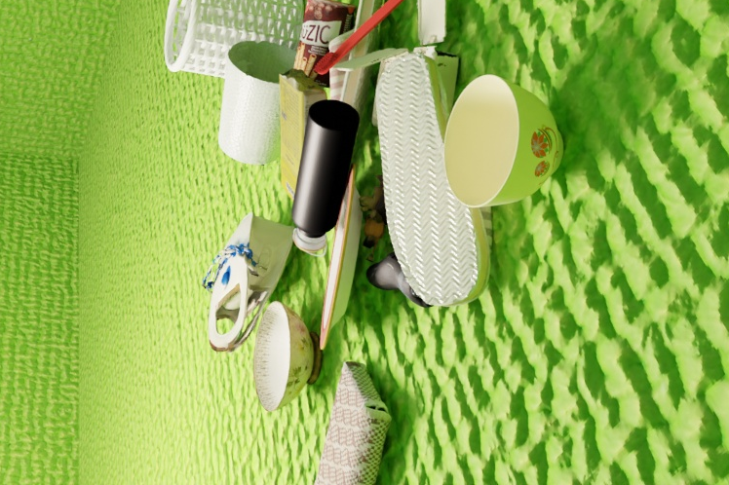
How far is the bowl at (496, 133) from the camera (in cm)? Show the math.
Opposite edges: (490, 74), (490, 207)
Real size: about 11.9 cm
Apparent size = 207 - 74 = 133 px
Focal length: about 890 px
Depth = focal length * real size / apparent size = 890 * 11.9 / 133 = 79.6 cm
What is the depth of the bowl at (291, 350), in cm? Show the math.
Opposite edges: (273, 301), (273, 411)
Real size: about 15.1 cm
Apparent size = 411 - 301 = 110 px
Depth = focal length * real size / apparent size = 890 * 15.1 / 110 = 122.2 cm
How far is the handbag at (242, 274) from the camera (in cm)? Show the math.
Opposite edges: (280, 223), (212, 347)
Real size: about 21.5 cm
Apparent size = sqrt((280 - 212)^2 + (347 - 223)^2) = 141 px
Depth = focal length * real size / apparent size = 890 * 21.5 / 141 = 135.7 cm
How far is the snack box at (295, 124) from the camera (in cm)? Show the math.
Opposite edges: (293, 68), (293, 199)
Real size: about 17.8 cm
Apparent size = 199 - 68 = 131 px
Depth = focal length * real size / apparent size = 890 * 17.8 / 131 = 120.9 cm
